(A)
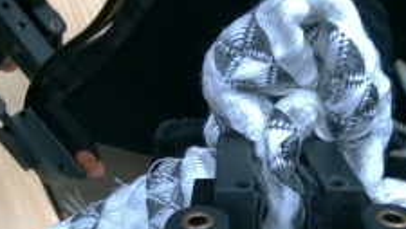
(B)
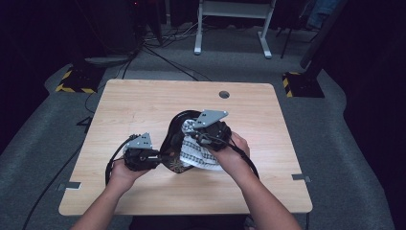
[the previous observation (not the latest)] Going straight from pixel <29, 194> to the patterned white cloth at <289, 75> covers 245mm.
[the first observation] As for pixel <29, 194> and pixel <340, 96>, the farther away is pixel <29, 194>.
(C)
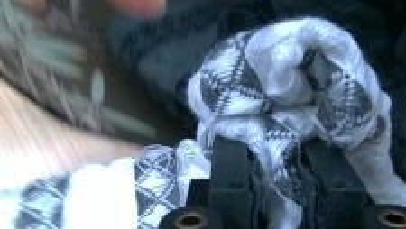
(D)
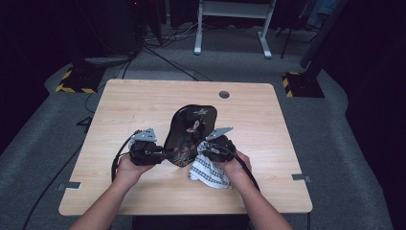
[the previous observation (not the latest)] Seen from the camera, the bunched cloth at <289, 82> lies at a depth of 83mm.
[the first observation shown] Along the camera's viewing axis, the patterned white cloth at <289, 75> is 92mm out.
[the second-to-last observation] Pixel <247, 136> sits 90mm from the camera.
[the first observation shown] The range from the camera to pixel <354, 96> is 87mm.
